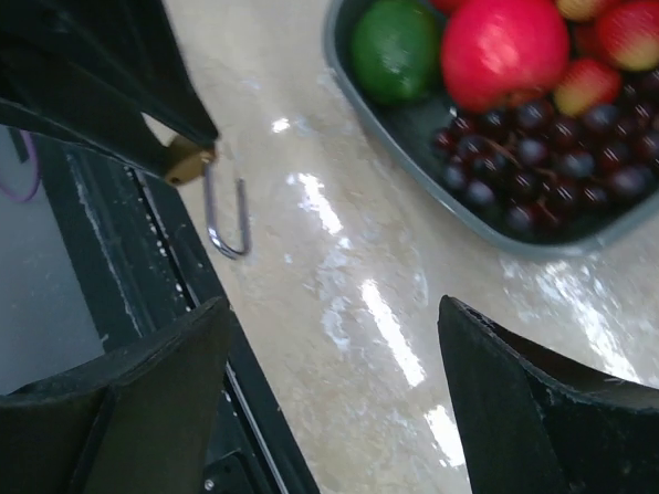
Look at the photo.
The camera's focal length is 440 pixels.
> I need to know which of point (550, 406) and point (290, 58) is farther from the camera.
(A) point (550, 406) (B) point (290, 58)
(B)
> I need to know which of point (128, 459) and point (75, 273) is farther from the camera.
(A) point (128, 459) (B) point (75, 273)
(B)
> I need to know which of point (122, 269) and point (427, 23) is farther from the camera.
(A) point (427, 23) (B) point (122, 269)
(B)
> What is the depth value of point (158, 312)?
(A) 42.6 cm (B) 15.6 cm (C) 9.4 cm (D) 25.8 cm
(A)
